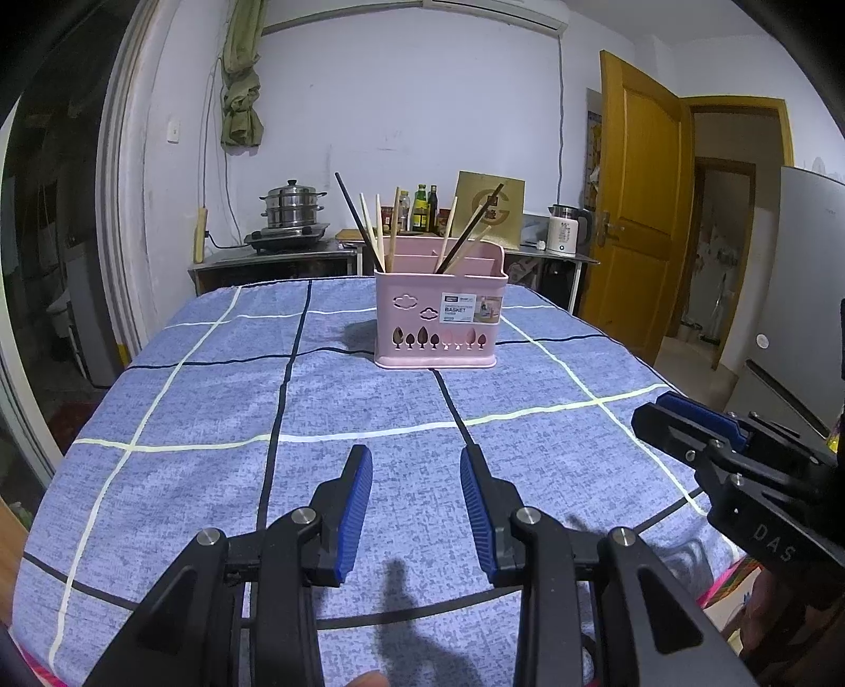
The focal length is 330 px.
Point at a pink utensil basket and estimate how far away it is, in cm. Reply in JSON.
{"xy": [435, 321], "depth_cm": 35.5}
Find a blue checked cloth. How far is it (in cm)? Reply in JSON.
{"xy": [168, 461], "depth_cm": 20.8}
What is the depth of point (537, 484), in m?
0.23
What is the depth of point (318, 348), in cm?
39.0
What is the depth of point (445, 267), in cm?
34.5
